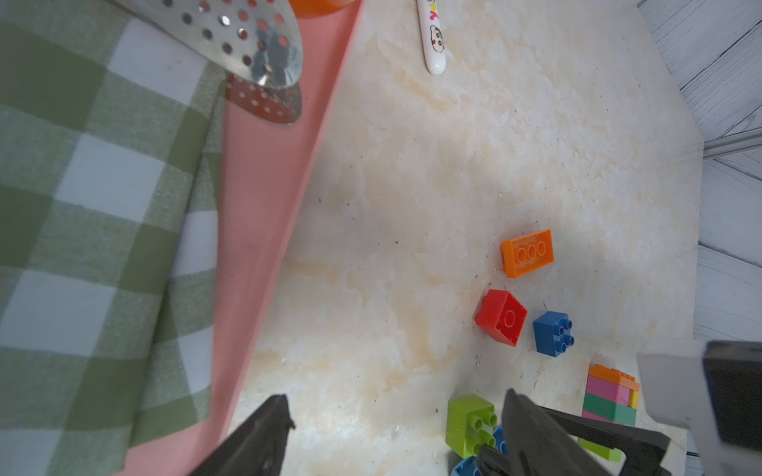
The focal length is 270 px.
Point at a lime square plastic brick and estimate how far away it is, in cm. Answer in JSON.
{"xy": [472, 419], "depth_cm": 19.1}
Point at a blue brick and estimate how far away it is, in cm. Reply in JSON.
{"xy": [554, 339], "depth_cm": 25.2}
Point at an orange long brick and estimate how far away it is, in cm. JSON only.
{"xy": [609, 374], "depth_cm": 30.7}
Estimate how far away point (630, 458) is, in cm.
15.5
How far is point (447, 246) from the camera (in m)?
0.209
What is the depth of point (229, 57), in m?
0.088
